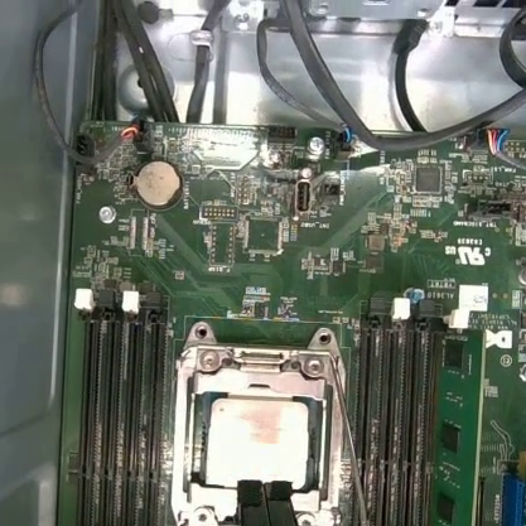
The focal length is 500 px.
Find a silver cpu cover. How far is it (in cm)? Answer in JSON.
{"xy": [257, 363], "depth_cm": 22.2}
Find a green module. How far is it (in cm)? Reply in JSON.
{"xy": [453, 442], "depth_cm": 20.4}
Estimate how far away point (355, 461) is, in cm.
22.2
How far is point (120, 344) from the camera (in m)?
0.23
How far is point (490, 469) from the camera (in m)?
0.22
